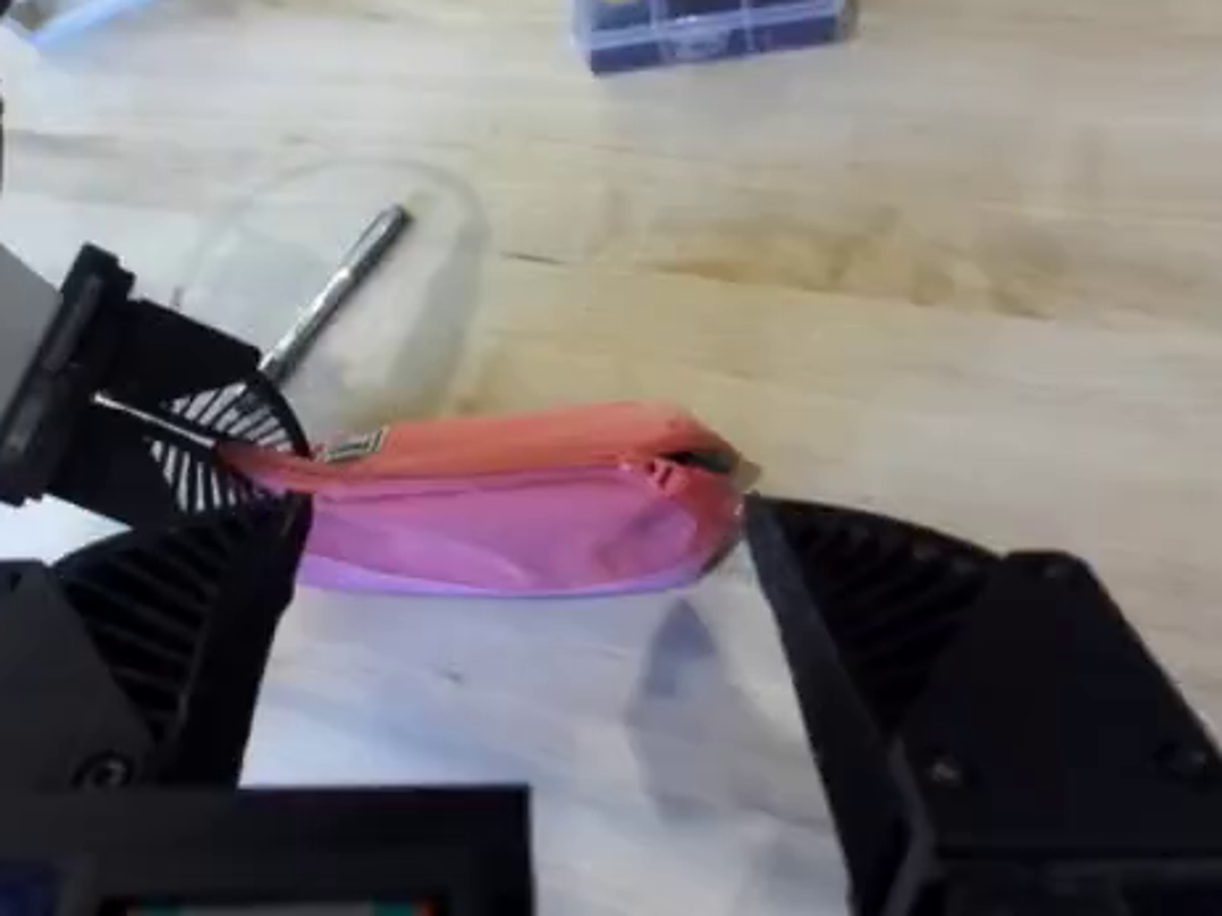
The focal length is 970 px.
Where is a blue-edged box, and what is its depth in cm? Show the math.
Position in the image: (711, 6)
Endpoints: (574, 21), (853, 21)
Apparent size = 853 - 574 = 279 px
Physical size: about 13.5 cm
Depth = focal length * physical size / apparent size = 970 * 13.5 / 279 = 46.9 cm
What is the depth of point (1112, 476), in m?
0.384
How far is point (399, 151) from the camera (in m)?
0.542
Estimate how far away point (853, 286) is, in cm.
43.8
